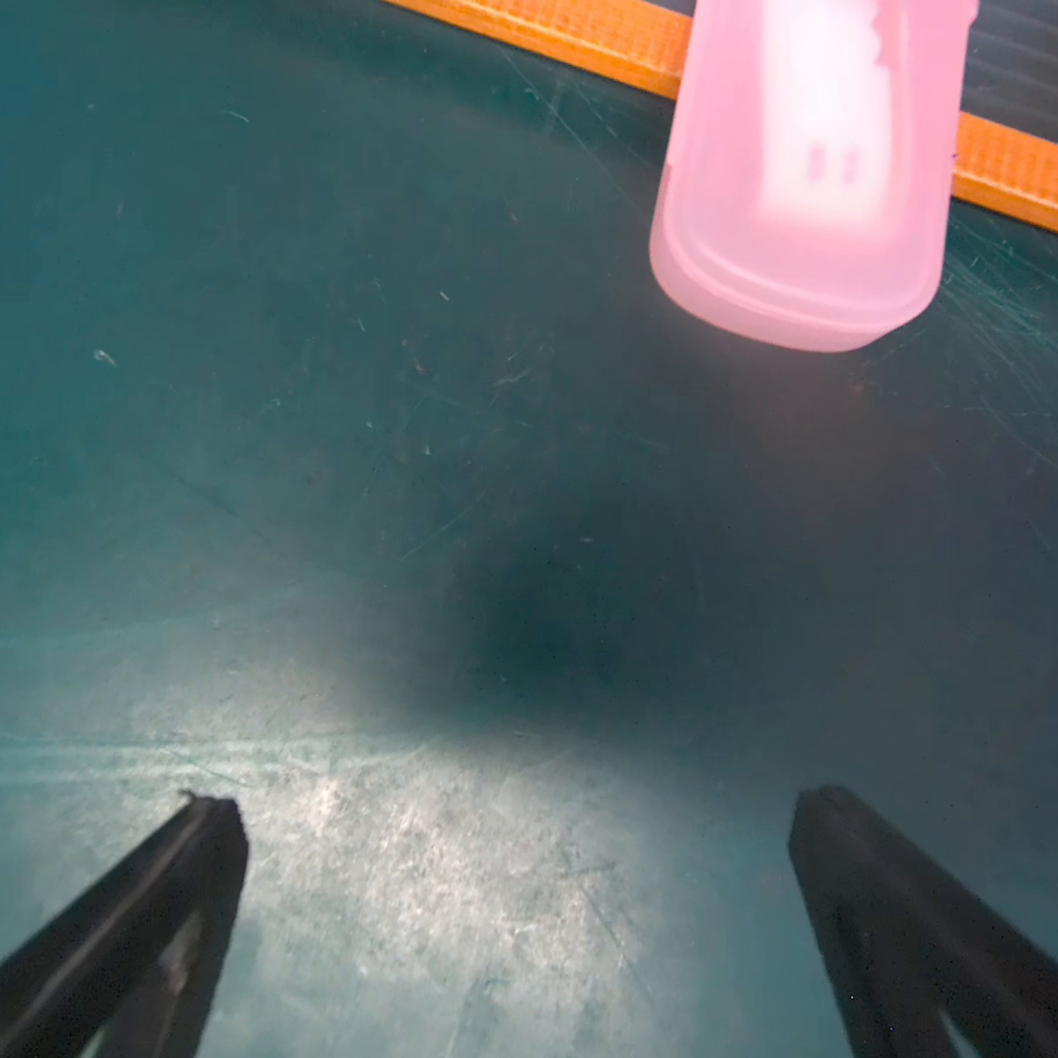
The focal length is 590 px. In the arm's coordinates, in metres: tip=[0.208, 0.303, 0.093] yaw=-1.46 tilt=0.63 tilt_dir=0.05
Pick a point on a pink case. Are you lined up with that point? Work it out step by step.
Pink case: at (811, 148)
Spot straight below the gripper: (496, 746)
Offset right in the image ≈ 0.083 m
Offset up in the image ≈ 0.152 m
Image right, in the arm's axes = (cos(yaw), sin(yaw)) = (cos(-1.46), sin(-1.46)) = (0.111, -0.994)
Image up, in the arm's axes = (-sin(yaw), cos(yaw)) = (0.994, 0.111)
Move = offset right × image right + offset up × image up = 0.083 × (0.111, -0.994) + 0.152 × (0.994, 0.111) = (0.160, -0.066) m
Goal = tip + move = (0.208, 0.303) + (0.160, -0.066) = (0.368, 0.237) m
Distance to move = √(0.160² + (-0.066)²) = 0.173 m
Lined up (within 0.02 m)? 0.173 ≥ 0.02, so no
